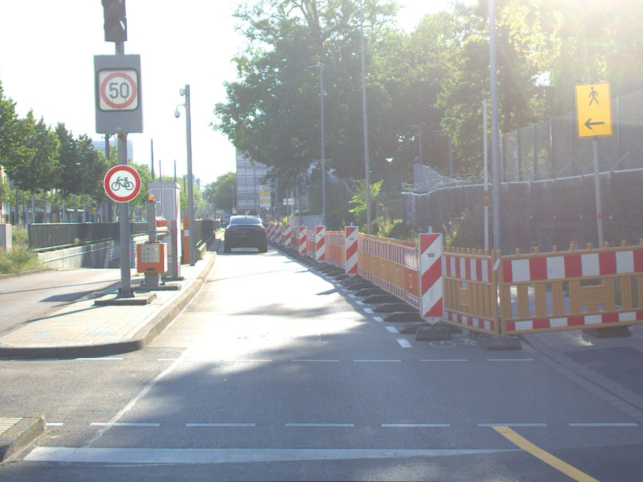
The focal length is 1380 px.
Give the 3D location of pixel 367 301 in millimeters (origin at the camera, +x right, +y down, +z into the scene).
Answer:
(833, 1083, 24845)

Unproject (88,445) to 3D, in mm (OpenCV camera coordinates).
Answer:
(-1563, 1362, 9241)

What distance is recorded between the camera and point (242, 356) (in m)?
15.2

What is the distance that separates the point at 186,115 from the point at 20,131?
8.80 metres

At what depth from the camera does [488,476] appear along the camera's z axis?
826 cm

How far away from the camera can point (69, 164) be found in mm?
57626

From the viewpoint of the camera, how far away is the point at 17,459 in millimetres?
8491

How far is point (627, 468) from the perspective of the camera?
854cm

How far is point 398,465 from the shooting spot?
865cm

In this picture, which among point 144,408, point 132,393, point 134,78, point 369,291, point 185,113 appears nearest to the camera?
point 144,408

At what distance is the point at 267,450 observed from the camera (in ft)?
30.0

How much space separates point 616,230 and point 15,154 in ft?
86.6

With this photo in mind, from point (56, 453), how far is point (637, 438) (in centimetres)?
403

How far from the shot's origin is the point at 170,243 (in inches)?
1021

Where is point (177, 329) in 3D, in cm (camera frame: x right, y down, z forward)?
(-197, 120, 1885)

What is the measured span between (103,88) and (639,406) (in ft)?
41.3

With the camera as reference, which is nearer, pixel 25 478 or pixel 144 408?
pixel 25 478

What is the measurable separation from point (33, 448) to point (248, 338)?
877 cm

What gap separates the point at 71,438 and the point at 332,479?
7.62 feet

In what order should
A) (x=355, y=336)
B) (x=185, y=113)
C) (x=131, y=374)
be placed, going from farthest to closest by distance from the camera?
(x=185, y=113)
(x=355, y=336)
(x=131, y=374)

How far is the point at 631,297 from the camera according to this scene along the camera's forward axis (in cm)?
2108

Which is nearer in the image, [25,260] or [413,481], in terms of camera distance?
[413,481]

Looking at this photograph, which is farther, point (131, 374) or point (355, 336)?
point (355, 336)
